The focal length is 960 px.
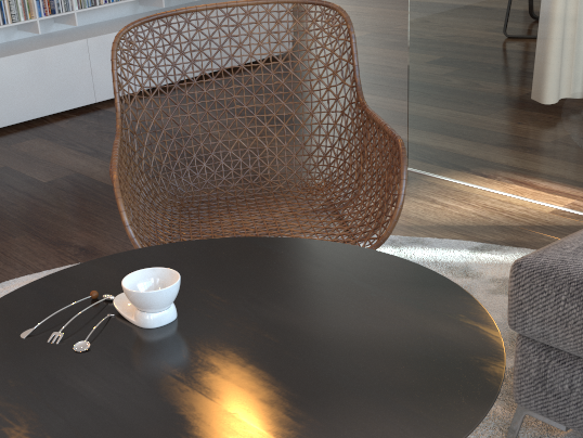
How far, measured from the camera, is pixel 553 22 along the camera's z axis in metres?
2.97

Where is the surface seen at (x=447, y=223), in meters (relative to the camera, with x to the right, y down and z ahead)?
(0.48, 0.02, 3.06)

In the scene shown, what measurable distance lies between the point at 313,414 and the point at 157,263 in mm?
579

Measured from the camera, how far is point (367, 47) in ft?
18.4

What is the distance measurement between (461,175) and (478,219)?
1.13 ft

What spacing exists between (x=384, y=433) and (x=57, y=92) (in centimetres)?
377

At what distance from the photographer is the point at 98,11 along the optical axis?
5.07 meters

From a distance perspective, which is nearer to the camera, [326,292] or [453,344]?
[453,344]

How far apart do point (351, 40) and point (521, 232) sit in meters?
0.78

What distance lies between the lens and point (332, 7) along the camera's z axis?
2.75m

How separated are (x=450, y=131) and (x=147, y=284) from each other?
2.06m

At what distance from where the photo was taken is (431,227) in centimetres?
304

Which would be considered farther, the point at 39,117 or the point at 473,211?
the point at 39,117

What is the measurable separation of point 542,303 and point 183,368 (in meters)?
0.74

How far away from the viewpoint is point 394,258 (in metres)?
1.65

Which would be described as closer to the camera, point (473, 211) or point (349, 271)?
point (349, 271)

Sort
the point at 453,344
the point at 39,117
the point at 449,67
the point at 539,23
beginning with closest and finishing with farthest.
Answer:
the point at 453,344 → the point at 539,23 → the point at 449,67 → the point at 39,117

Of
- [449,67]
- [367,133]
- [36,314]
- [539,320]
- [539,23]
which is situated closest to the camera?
[36,314]

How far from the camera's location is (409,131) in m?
3.52

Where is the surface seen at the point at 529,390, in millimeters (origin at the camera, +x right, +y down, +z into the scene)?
(452, 328, 1848)

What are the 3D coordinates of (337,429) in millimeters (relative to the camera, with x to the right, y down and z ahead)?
(58, 259, 1171)

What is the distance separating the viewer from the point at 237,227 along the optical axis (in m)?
2.61

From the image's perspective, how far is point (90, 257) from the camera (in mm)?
2979
